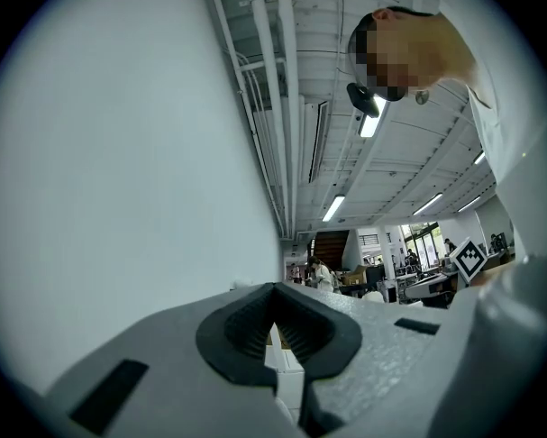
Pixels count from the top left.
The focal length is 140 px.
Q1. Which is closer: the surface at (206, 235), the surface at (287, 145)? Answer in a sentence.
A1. Pretty sure it's the surface at (206, 235).

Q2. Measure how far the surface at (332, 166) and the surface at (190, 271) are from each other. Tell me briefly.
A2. Around 2.46 m, point to point.

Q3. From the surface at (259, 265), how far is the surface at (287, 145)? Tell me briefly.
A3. Roughly 1.48 m in a straight line.

